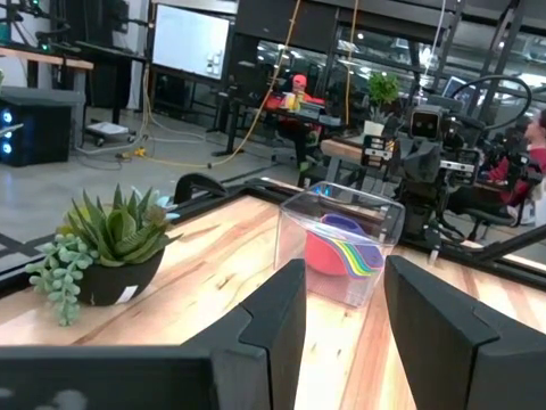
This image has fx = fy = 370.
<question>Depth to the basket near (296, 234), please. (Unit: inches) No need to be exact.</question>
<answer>about 19 inches</answer>
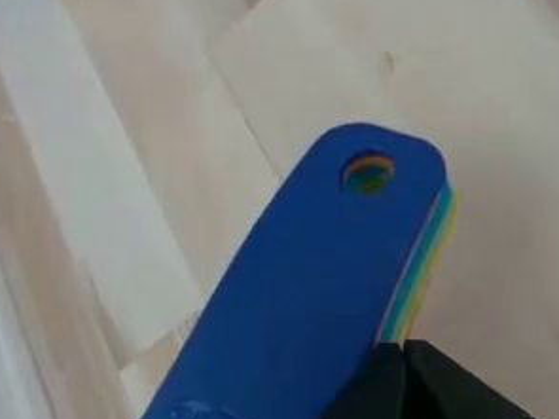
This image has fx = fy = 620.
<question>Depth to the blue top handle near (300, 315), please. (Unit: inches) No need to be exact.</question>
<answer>about 4 inches</answer>
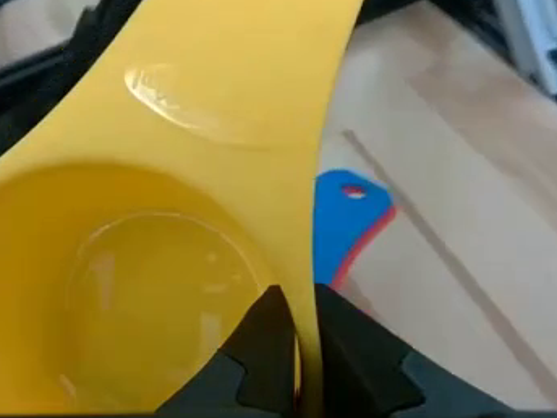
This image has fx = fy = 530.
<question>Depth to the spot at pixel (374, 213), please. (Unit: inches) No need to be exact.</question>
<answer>about 7 inches</answer>
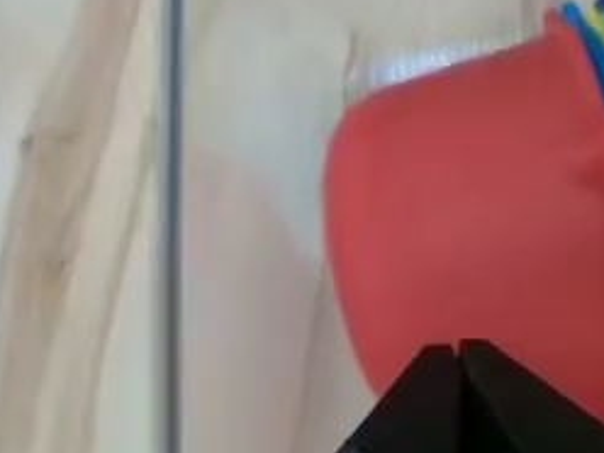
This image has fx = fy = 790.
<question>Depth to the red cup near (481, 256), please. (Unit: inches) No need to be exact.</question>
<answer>about 5 inches</answer>
